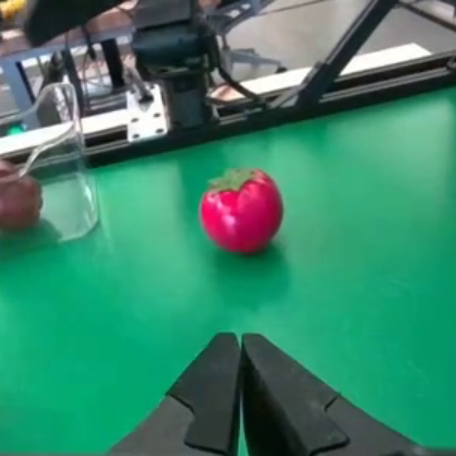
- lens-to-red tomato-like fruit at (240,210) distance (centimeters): 37.4
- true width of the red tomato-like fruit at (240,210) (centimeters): 6.6
